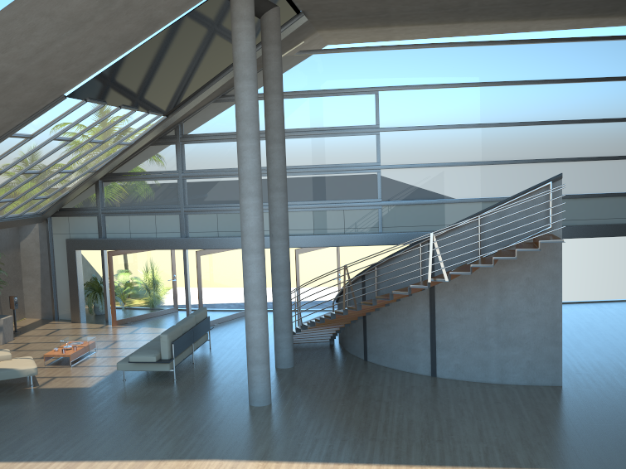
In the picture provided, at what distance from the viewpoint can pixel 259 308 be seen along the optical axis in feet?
39.3

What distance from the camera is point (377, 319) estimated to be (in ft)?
47.1

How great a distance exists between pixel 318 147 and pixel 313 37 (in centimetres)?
265

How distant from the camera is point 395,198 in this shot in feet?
58.8

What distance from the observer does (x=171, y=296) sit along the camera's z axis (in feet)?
67.5

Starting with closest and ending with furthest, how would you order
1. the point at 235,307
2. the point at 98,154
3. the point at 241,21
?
the point at 241,21 < the point at 98,154 < the point at 235,307

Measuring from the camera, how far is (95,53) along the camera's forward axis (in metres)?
11.2

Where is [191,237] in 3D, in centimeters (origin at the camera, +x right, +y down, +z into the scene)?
(-306, 7, 1850)

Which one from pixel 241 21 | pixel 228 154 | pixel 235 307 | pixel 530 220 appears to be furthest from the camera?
pixel 235 307

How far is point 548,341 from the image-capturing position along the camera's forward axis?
12.7 meters

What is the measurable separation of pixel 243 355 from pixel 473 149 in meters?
7.41

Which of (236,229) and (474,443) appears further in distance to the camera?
(236,229)

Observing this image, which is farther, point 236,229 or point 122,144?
point 236,229

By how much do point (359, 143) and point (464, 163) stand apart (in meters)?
2.56

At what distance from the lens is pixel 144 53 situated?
12.2 meters

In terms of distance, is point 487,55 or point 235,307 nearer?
point 487,55

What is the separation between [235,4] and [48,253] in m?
11.2

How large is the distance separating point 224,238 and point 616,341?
922 cm

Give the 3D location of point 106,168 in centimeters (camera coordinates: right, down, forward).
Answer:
(-514, -164, 1820)

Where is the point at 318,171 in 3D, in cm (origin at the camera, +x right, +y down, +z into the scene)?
(14, -152, 1797)

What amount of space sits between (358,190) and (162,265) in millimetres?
6099

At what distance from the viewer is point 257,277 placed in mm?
11923

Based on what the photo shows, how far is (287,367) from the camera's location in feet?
47.3
